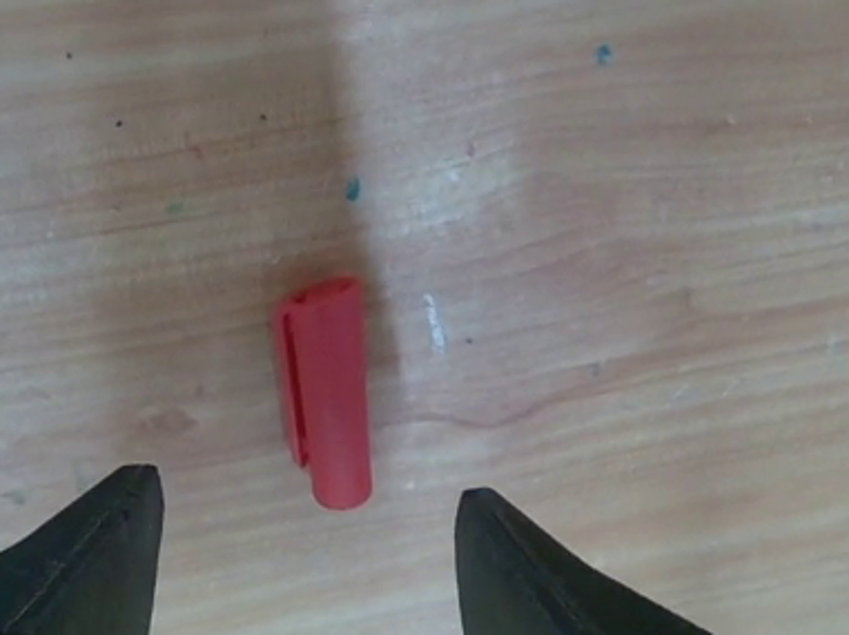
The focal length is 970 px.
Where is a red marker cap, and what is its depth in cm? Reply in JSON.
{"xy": [321, 315], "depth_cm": 15.9}
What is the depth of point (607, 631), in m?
0.087
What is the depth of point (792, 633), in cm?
21.4
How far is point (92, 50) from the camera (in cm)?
14.4
